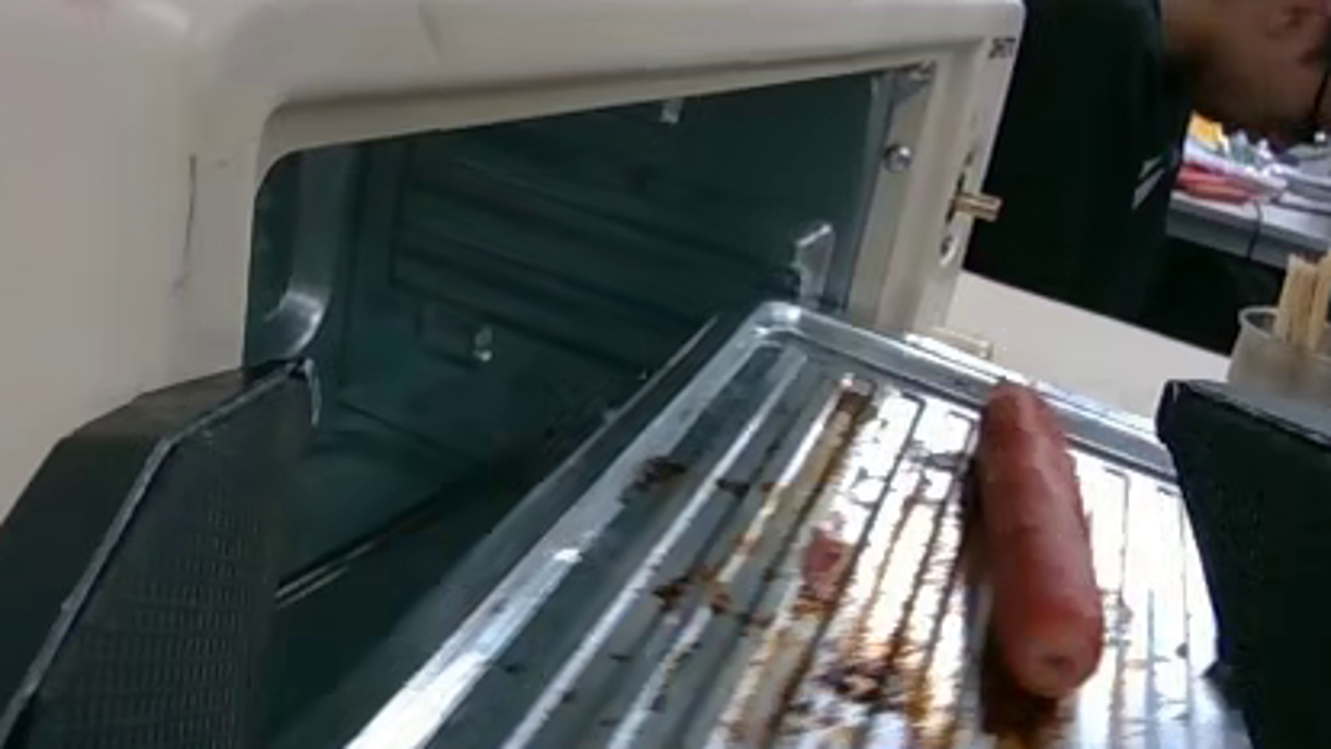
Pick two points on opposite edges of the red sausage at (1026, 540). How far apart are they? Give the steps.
True size: about 2.2 cm
Edges: (988, 544), (1087, 534)
Size in the image = sqrt((1087 - 988)^2 + (544 - 534)^2) = 100 px
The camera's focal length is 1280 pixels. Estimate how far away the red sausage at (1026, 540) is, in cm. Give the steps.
Depth = focal length * true size / size in the image = 1280 * 2.2 / 100 = 28.2 cm
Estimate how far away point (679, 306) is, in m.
0.442
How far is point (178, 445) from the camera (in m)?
0.076
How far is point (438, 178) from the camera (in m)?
0.436
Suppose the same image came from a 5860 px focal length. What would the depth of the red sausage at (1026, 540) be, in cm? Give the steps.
Depth = focal length * true size / size in the image = 5860 * 2.2 / 100 = 128.9 cm
